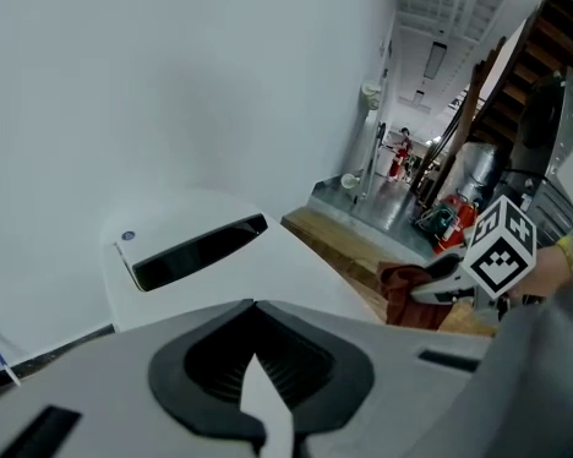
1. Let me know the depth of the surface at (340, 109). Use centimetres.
110
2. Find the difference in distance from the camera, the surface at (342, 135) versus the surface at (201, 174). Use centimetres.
93
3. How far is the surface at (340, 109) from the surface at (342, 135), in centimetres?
30
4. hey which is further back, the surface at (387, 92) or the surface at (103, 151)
surface at (387, 92)
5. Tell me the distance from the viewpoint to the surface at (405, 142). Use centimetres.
434
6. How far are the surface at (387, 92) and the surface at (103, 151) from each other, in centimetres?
189
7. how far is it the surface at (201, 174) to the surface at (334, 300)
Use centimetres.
45
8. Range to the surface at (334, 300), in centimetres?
36
